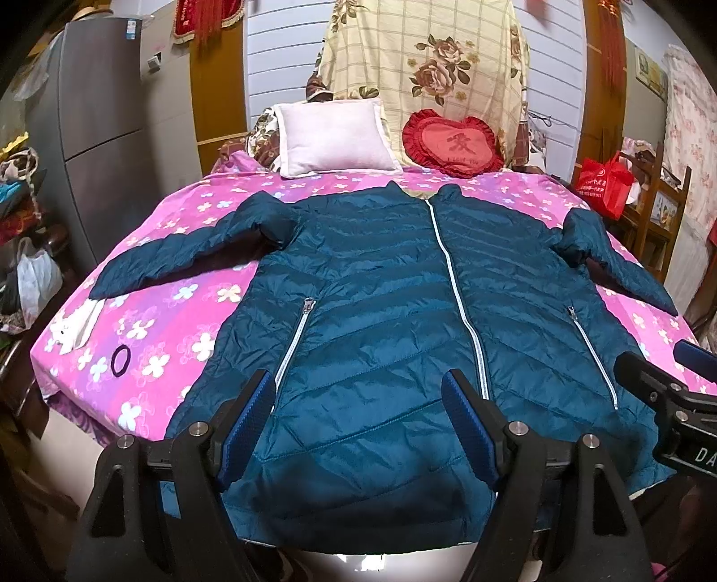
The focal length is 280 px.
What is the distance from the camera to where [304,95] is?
102.0cm

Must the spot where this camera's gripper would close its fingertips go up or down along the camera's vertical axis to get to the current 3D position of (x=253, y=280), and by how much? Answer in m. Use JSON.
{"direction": "up", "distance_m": 0.061}

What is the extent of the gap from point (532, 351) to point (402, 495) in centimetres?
19.0

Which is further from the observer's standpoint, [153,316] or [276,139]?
[276,139]

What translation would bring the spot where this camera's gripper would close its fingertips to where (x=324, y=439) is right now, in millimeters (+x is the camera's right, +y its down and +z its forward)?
(-25, 67, 51)

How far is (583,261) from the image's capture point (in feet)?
1.200

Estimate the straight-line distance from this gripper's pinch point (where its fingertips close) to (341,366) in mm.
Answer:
104

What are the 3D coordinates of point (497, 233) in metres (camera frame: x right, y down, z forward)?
(0.265, -0.128, 0.469)

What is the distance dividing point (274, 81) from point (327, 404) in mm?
1427

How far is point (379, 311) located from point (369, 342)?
0.047 meters

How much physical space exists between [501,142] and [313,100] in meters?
0.814

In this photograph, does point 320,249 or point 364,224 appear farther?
point 364,224

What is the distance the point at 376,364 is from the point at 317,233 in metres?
0.259

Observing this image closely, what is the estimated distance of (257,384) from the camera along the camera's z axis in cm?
9.8

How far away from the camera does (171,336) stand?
11.44 inches

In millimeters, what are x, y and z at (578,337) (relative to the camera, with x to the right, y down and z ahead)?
(271, 46, 258)

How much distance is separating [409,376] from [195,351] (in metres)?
0.237

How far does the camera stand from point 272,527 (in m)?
0.129

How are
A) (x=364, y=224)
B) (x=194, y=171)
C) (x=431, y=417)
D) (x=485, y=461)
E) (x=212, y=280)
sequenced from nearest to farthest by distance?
(x=485, y=461) → (x=431, y=417) → (x=212, y=280) → (x=364, y=224) → (x=194, y=171)

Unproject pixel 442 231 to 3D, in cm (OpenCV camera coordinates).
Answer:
(15.2, -12.5, 47.4)

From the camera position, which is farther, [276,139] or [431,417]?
[276,139]

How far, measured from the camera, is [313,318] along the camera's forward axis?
0.949 feet

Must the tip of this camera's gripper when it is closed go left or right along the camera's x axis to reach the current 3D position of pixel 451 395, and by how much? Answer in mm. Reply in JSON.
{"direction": "right", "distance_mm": 37}

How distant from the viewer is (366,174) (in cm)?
82.1

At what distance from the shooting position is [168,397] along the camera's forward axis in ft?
0.738

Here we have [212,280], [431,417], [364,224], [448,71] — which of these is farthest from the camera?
[448,71]

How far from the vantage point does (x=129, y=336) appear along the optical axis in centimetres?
28.4
